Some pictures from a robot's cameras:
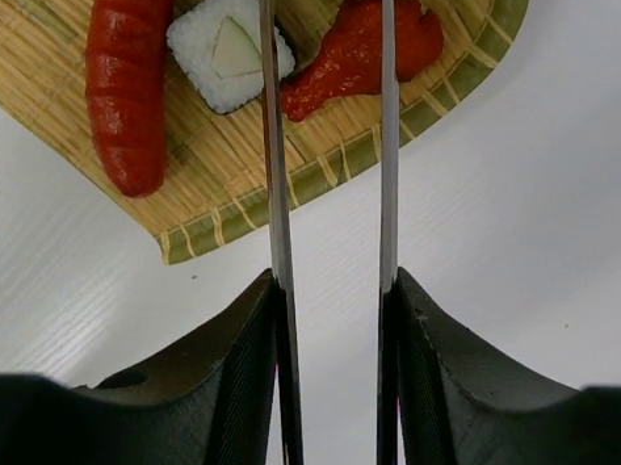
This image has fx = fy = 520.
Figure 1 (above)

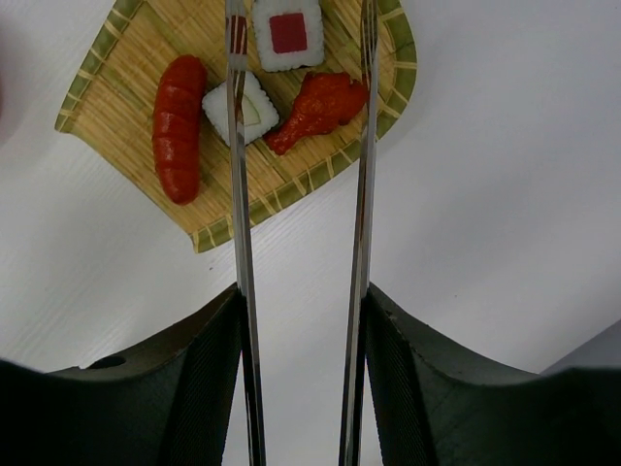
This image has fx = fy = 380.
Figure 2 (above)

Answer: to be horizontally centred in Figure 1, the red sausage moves right.
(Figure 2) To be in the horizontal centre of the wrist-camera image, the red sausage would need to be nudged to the right.
